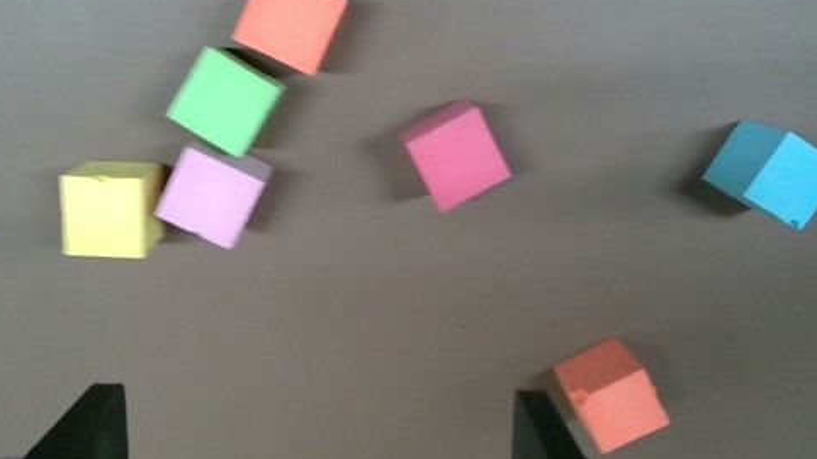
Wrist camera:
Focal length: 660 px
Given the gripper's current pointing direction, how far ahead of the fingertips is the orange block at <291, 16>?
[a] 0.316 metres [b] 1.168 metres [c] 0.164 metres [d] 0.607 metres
a
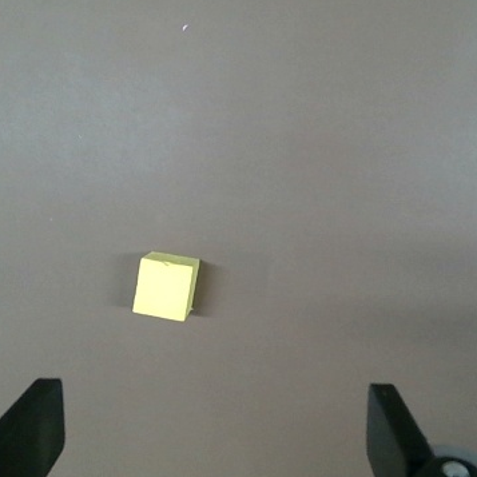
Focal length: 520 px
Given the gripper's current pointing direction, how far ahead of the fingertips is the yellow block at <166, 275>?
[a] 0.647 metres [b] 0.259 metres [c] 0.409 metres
c
